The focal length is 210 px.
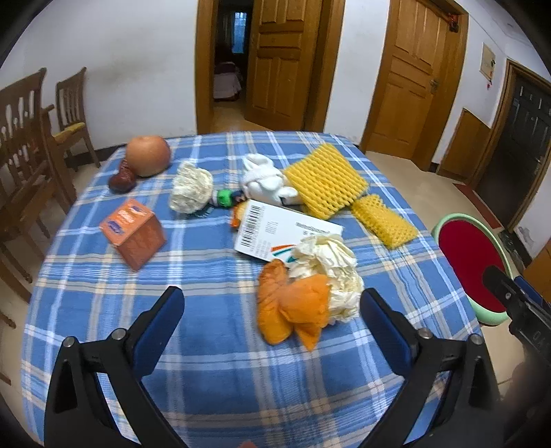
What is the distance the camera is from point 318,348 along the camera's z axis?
0.473 ft

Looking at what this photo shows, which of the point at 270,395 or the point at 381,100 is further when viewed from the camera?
the point at 381,100

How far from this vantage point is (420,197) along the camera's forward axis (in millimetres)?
1405

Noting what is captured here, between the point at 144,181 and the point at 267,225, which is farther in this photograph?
the point at 144,181

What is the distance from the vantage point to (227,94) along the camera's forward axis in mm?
2741

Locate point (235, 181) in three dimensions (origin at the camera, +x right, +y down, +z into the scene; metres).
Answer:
(-0.053, -0.065, 0.289)

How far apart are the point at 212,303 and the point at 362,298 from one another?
0.119 meters

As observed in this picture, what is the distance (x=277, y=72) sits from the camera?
1.551 m

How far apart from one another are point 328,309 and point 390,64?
6.111 feet

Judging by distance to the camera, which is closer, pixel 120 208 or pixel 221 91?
pixel 120 208

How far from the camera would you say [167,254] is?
19.4 centimetres

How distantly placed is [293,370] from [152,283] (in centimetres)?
14.3

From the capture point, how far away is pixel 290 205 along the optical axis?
248mm

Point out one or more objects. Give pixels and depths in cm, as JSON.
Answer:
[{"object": "table", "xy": [206, 361], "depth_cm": 12.9}]

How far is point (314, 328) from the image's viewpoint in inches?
4.73

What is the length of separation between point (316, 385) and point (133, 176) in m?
0.333

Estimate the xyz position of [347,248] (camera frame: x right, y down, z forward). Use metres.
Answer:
(0.053, 0.015, 0.144)

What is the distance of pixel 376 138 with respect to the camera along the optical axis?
1.779 m
